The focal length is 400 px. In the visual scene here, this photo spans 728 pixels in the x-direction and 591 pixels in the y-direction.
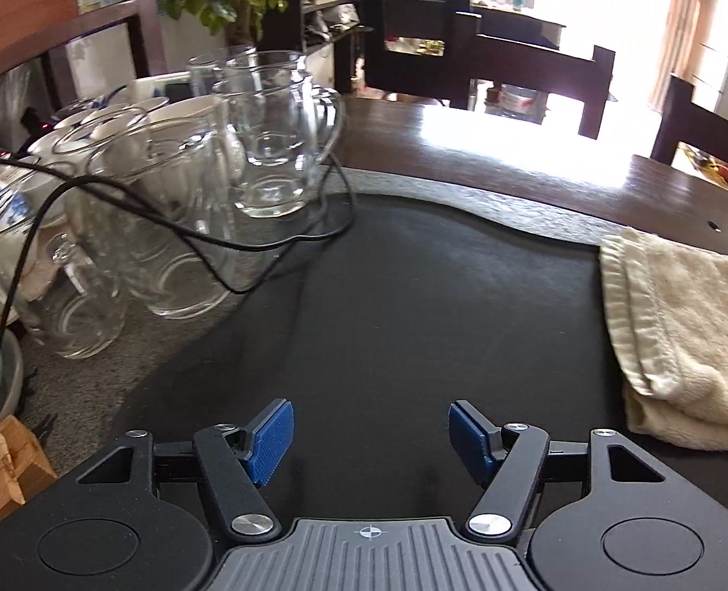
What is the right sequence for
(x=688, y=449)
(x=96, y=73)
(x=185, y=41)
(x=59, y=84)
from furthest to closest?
1. (x=185, y=41)
2. (x=96, y=73)
3. (x=59, y=84)
4. (x=688, y=449)

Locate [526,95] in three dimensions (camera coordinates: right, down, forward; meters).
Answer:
(0.958, -1.198, 2.048)

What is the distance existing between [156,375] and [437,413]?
0.489 feet

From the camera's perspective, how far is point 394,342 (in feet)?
0.712

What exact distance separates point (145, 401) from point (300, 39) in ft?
5.026

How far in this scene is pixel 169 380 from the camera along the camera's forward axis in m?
0.194

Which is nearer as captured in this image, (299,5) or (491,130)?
(491,130)

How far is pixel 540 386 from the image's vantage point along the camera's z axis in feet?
0.645

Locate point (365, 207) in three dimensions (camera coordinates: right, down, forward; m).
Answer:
(0.001, -0.067, 0.304)

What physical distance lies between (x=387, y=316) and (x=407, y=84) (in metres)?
1.594

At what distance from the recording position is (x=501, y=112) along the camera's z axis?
2.187 meters

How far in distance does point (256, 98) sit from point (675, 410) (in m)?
0.341

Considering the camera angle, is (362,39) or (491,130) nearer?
(491,130)

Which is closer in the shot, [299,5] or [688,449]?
[688,449]

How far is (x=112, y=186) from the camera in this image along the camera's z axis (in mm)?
141

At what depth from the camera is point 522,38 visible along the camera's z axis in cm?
174.1

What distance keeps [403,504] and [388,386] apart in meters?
0.061

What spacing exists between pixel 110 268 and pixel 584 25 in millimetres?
3662

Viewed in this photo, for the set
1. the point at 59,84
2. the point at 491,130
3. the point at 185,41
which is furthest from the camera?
the point at 185,41

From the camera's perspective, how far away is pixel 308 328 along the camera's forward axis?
8.77 inches

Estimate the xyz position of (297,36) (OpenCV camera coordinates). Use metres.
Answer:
(-0.256, -0.982, 1.288)

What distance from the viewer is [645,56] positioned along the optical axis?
2.332 metres

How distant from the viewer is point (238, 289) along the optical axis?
0.787ft
